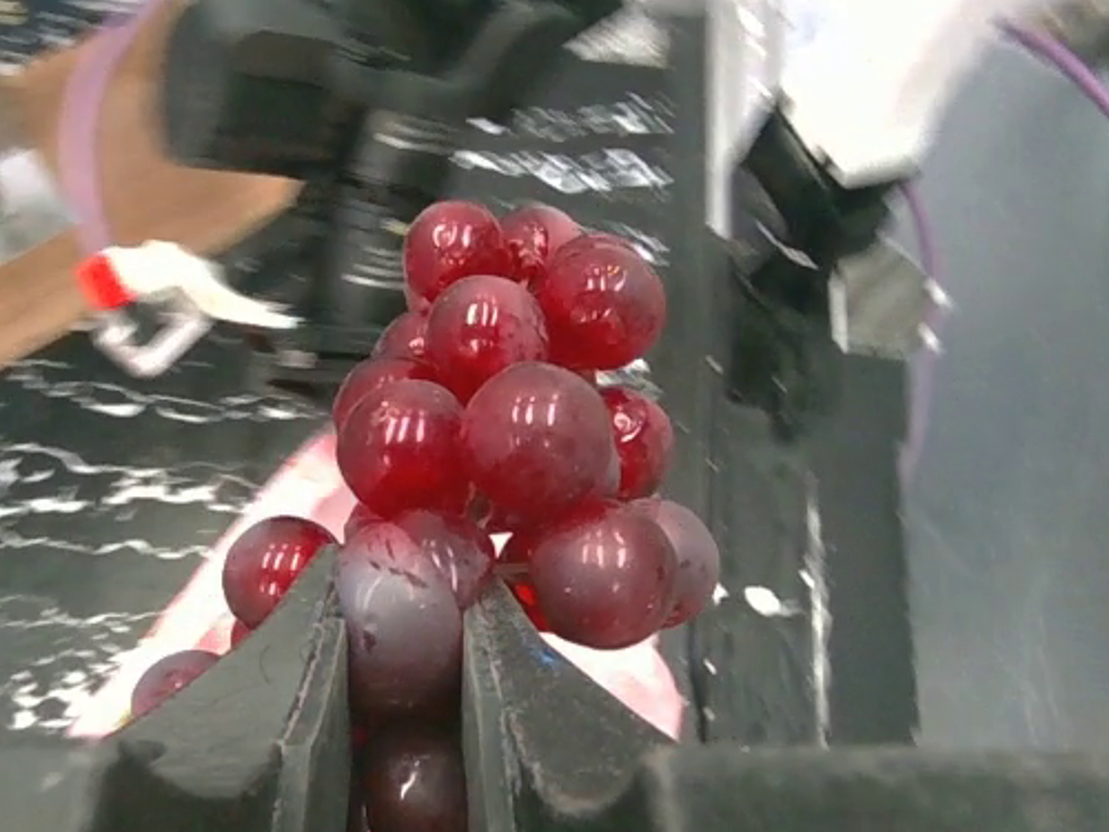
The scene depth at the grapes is 0.132 meters.
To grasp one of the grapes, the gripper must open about 0.022 meters.
